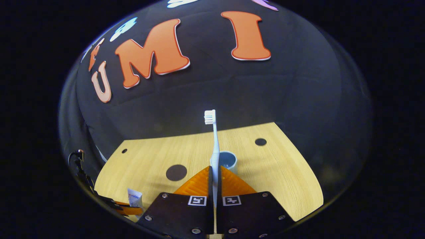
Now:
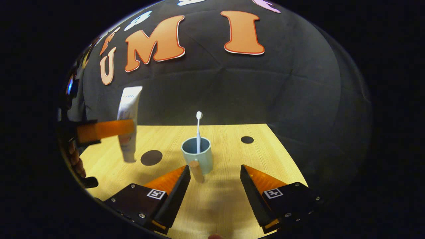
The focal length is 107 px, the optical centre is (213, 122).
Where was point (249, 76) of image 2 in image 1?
[257, 81]
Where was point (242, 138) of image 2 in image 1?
[256, 141]
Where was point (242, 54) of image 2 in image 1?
[250, 61]
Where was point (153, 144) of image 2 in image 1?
[172, 158]
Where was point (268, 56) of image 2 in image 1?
[274, 60]
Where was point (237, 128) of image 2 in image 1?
[249, 131]
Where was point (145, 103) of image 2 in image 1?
[154, 117]
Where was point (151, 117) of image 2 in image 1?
[163, 129]
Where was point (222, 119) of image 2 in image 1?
[234, 124]
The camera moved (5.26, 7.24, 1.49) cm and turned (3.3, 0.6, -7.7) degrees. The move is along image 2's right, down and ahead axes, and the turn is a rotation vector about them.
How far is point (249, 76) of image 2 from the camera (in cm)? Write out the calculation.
Match in image 1: (257, 81)
Lens distortion: too large to triangulate
Depth ≈ 37.4 cm
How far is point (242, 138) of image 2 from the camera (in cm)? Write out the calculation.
Match in image 1: (256, 141)
Lens distortion: too large to triangulate
Depth ≈ 42.1 cm
